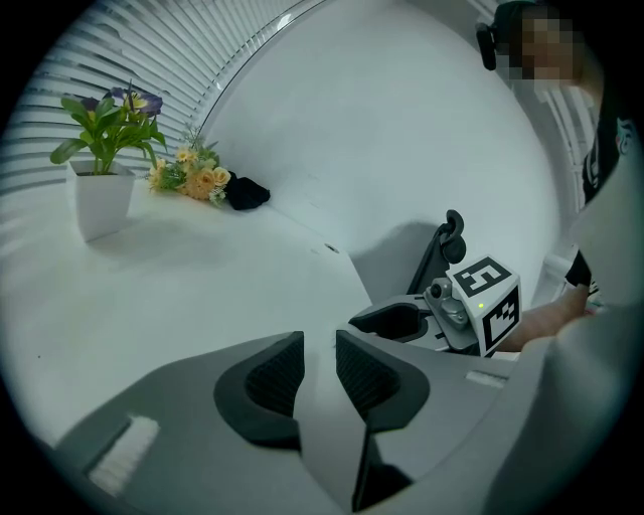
Estimate how far from the lens the point at <276, 291> is. No need to be exact. Say it as you would aloud. nineteen centimetres
Is the point at <363, 188> in excess of 30 centimetres from the lens? (Y/N) Y
Taking 8.5 centimetres as the threshold, is the point at <327, 350> beyond it from the camera? (Y/N) Y
Tell me how far into the scene the point at <286, 252> sits, measured from the camera. No need to be exact. Say it as you would aloud. thirty-two centimetres
Estimate the camera's range to the point at <446, 182>. No need to be exact. Say it as you would aloud. fifty-nine centimetres
Can you estimate how far the point at <446, 182> is from the point at <282, 219>? No need to be exact. Say it as you would aloud. eighty centimetres
Find the depth of the point at <300, 394>. No need to be exact. Say it as you would aloud. ten centimetres
